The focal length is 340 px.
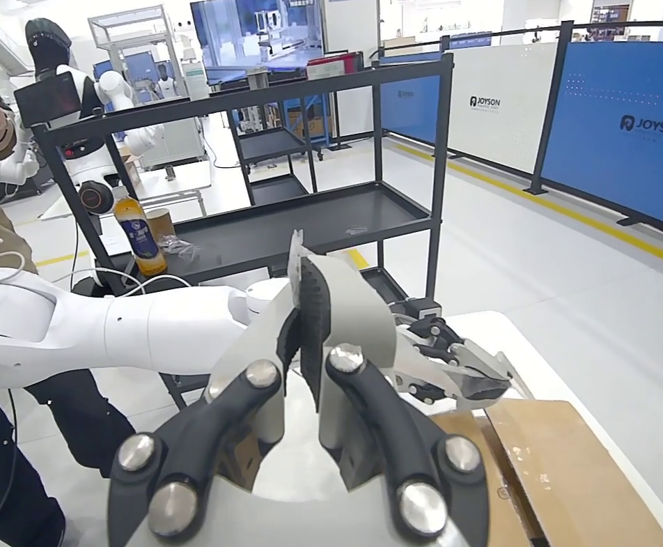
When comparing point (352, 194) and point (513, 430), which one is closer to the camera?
point (513, 430)

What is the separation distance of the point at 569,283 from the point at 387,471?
199.2 cm

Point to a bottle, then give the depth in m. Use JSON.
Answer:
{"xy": [137, 232], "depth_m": 0.696}

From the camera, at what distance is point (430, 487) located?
2.53 inches

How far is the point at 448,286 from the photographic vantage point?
1704 millimetres

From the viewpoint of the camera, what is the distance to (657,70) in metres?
1.572

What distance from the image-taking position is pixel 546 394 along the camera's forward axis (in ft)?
1.899

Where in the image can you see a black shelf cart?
[310, 232]

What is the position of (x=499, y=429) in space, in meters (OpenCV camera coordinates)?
(0.172, 0.162, 0.355)

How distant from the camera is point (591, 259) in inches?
72.52

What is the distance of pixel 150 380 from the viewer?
141.8 cm

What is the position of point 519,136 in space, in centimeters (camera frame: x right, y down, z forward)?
(135.8, -98.0, 242.7)

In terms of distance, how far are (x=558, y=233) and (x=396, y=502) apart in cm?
245.3

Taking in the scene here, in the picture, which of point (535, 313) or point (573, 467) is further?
point (535, 313)

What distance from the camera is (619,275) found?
1709mm

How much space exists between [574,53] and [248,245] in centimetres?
230.5

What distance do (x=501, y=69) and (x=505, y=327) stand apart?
243.7 centimetres

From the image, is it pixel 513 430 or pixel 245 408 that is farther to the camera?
pixel 513 430

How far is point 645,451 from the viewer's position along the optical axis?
40.36 inches
